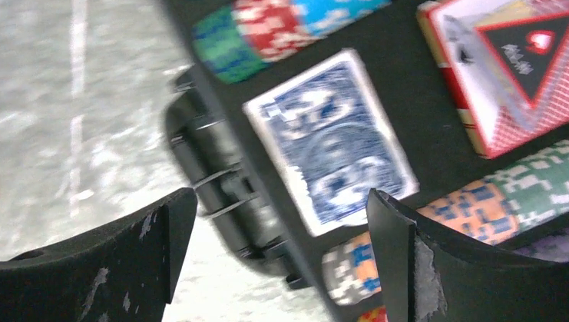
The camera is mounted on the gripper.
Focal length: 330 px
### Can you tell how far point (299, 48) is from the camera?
18.2 centimeters

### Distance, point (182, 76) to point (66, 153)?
13.7 centimeters

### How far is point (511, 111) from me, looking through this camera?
17.5 centimeters

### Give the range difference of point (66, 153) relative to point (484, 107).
8.7 centimeters

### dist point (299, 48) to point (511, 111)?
12.0 centimeters

